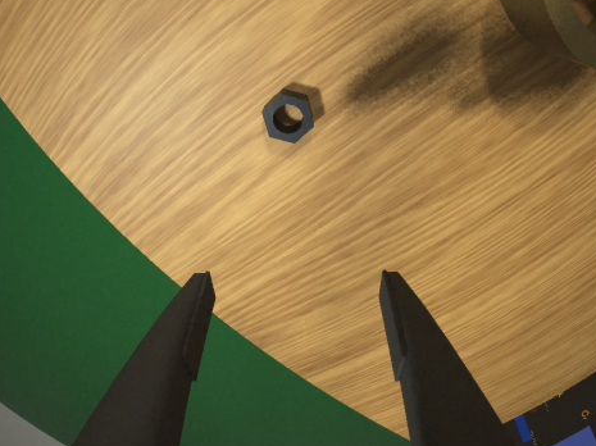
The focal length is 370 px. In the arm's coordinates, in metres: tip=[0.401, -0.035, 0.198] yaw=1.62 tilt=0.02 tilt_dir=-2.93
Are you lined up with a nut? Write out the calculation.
Nut: pixel (282, 128)
Going straight down, the gripper lands at: (301, 148)
Gap right in the image ≈ -0.010 m
Gap up in the image ≈ 0.016 m
Image right, in the arm's axes = (cos(yaw), sin(yaw)) = (cos(1.62), sin(1.62)) = (-0.049, 0.999)
Image up, in the arm's axes = (-sin(yaw), cos(yaw)) = (-0.999, -0.049)
Move = gap right × image right + gap up × image up = -0.010 × (-0.049, 0.999) + 0.016 × (-0.999, -0.049) = (-0.015, -0.011) m
Goal = tip + move = (0.401, -0.035) + (-0.015, -0.011) = (0.386, -0.046) m
Length of the move = √((-0.015)² + (-0.011)²) = 0.019 m
Lined up (within 0.02 m)? 0.019 < 0.02, so yes
